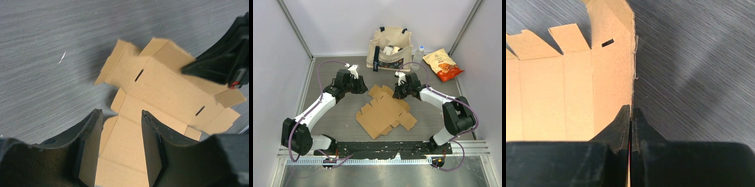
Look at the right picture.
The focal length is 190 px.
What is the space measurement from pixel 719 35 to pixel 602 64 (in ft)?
0.429

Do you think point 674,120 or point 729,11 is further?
point 674,120

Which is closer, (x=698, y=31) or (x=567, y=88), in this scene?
(x=698, y=31)

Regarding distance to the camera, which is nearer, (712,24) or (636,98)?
(712,24)

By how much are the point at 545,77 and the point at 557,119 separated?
0.206 feet

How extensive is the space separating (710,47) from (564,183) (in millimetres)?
183

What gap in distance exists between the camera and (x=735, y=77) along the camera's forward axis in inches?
6.80

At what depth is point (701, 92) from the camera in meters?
0.187

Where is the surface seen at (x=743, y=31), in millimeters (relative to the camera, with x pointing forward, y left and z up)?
(165, -105, 57)

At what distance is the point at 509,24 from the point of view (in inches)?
11.49

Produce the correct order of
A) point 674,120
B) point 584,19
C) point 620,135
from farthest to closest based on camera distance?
point 584,19
point 674,120
point 620,135

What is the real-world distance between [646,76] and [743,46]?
9.9 cm

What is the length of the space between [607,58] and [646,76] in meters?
0.050

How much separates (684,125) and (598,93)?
111 millimetres

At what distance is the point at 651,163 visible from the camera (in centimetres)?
3.3

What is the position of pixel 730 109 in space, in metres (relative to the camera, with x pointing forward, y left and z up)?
(0.178, -0.098, -0.015)

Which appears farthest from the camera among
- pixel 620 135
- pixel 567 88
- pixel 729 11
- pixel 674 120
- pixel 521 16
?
pixel 521 16

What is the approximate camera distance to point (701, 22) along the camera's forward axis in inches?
7.03

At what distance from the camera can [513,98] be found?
0.984 feet

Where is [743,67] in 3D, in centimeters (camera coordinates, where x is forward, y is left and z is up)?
(16.9, -10.6, 2.5)

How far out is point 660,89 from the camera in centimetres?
20.4

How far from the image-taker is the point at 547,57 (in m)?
0.262

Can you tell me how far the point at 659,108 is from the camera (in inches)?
8.17
